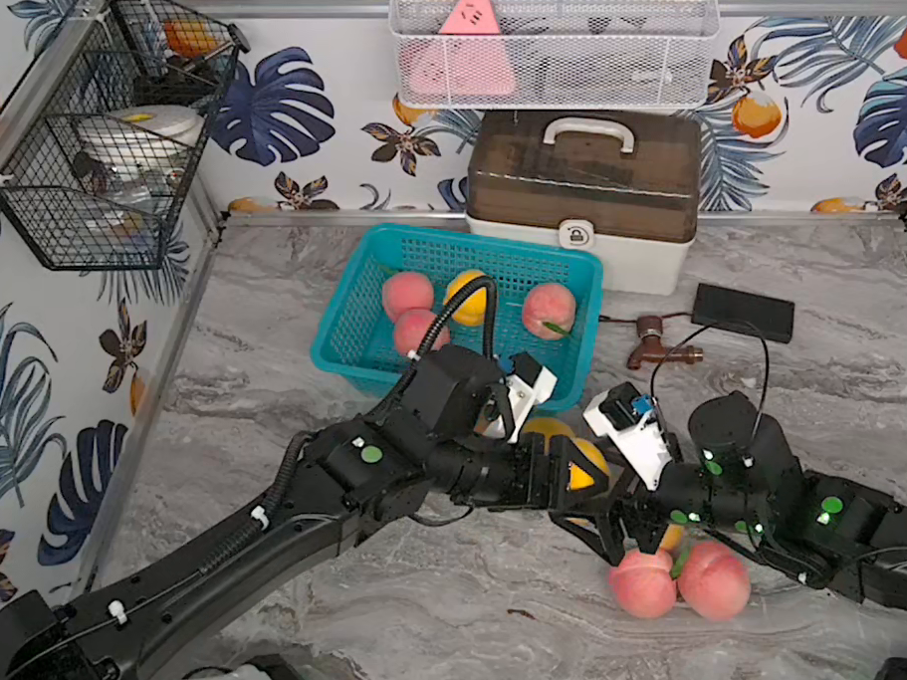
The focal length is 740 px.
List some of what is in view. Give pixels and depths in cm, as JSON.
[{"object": "pink peach with leaf", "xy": [409, 290], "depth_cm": 105.6}, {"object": "pink peach", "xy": [713, 582], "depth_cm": 80.0}, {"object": "white bowl in basket", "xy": [146, 146], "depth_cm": 81.6}, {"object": "maroon brass faucet", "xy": [651, 329], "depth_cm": 106.9}, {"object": "pink triangle item", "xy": [468, 58], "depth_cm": 90.5}, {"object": "black battery box", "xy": [733, 310], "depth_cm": 110.0}]
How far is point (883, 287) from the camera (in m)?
1.152
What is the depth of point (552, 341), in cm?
106.7
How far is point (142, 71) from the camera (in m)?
0.997
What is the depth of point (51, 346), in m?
0.867
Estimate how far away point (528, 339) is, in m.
1.084
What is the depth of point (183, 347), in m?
1.104
